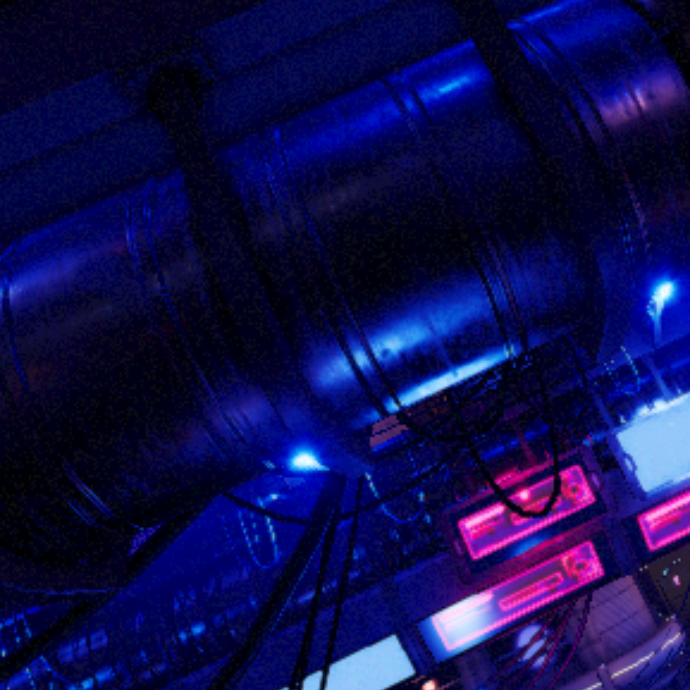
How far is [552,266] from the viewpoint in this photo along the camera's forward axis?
11.6ft

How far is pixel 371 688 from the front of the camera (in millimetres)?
18662

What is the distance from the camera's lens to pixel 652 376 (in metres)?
17.8

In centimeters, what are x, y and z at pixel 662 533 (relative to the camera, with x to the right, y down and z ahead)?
(718, 408, 1770)

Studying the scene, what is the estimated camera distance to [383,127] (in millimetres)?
3549

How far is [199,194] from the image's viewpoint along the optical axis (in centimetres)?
347

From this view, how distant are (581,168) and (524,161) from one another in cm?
31

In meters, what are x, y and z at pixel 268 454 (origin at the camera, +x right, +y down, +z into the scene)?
(-0.36, 0.50, 4.01)

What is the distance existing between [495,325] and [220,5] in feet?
6.72

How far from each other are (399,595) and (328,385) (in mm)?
15228

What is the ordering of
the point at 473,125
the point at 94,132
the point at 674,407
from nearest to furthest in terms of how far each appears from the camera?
the point at 473,125, the point at 94,132, the point at 674,407

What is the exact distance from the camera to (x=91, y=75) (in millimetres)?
3590

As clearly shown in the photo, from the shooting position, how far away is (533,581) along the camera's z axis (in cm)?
1786

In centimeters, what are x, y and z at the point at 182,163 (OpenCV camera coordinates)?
(-74, -85, 352)

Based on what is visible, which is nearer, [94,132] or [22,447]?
[22,447]

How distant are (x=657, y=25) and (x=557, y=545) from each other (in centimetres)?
1563

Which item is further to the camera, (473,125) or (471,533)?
(471,533)

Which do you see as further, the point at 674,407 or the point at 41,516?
the point at 674,407

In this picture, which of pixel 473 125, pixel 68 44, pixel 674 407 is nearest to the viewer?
pixel 473 125

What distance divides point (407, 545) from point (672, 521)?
5.97 m

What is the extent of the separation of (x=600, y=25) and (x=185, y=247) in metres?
2.28

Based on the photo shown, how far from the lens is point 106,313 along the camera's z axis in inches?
142

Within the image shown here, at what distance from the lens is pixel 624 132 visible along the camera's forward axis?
10.9ft
